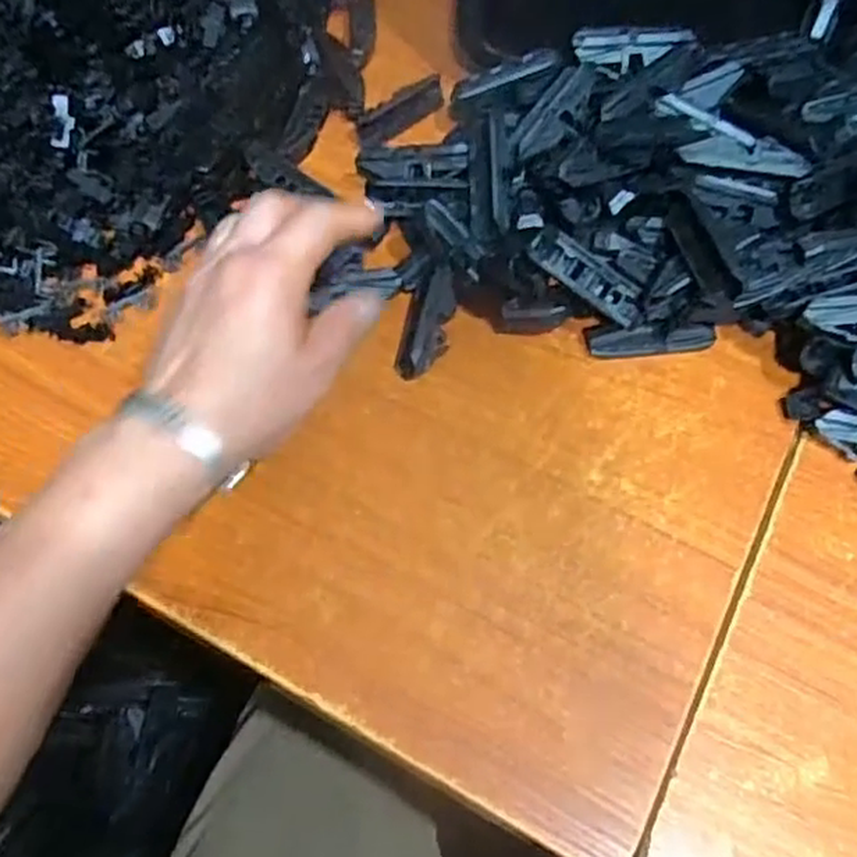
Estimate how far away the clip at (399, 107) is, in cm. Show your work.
Edge pixels: (358, 138), (441, 85)
Actual size: about 6.6 cm
Size in pixels = sqrt((441 - 358)^2 + (138 - 85)^2) = 98 px
Focal length: about 810 px
Distance from the camera = focal length * actual size / size in pixels = 810 * 6.6 / 98 = 54.6 cm
